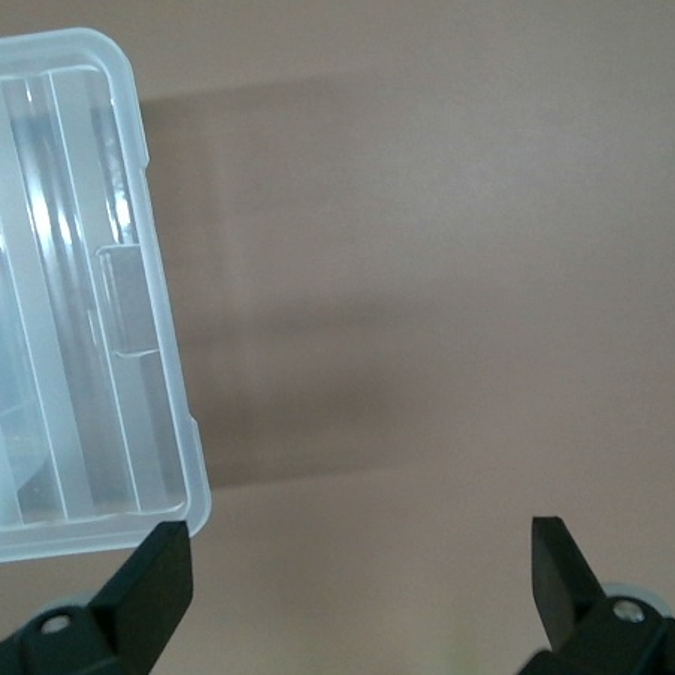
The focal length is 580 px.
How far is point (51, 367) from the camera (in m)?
0.49
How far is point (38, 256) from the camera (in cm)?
48.3
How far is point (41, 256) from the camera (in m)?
0.48
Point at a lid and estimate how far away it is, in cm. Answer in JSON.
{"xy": [53, 286], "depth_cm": 48.4}
